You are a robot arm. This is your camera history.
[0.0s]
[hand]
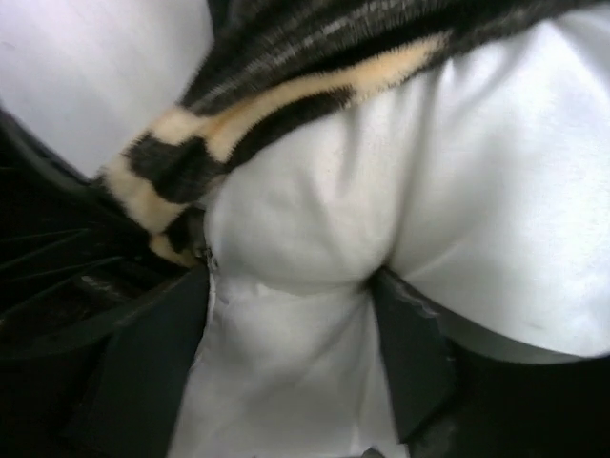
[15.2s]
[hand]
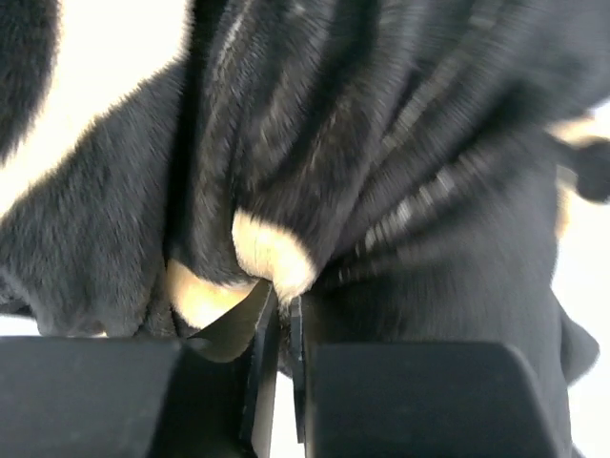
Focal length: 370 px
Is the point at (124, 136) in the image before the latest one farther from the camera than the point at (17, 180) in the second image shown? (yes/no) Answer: Yes
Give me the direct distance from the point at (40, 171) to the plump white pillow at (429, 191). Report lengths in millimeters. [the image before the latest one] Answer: 126 mm
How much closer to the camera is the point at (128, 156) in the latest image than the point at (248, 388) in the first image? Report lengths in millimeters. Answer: 40 mm
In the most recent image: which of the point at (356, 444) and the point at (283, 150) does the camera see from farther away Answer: The point at (283, 150)
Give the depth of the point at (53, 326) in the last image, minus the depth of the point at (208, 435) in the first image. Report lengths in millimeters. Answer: -35 mm
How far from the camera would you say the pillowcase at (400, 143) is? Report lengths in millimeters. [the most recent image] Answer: 120 mm
